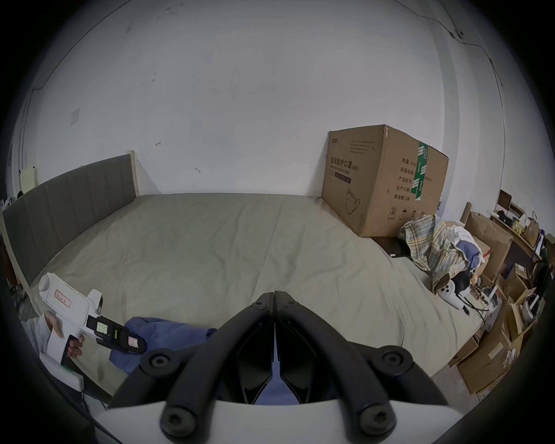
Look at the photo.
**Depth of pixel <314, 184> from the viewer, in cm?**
around 119.1 centimeters

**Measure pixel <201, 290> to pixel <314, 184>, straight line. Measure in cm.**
around 105.8 centimeters

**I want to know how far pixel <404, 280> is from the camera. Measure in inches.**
around 16.5 inches

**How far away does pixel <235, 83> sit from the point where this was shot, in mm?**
around 816 millimeters

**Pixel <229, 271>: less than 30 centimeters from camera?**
no

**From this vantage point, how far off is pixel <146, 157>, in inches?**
around 37.2 inches

